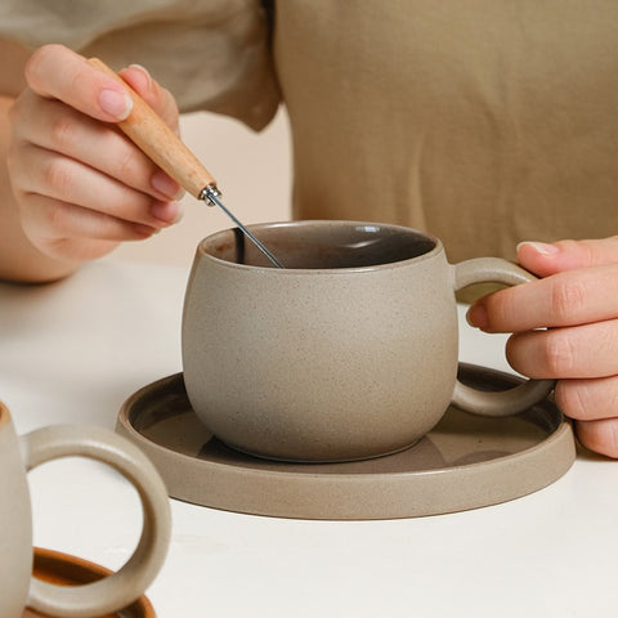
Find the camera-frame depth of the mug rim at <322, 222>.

63.9 centimeters.

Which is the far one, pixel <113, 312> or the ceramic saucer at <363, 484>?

Pixel <113, 312>.

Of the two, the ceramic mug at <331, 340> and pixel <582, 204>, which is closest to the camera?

The ceramic mug at <331, 340>.

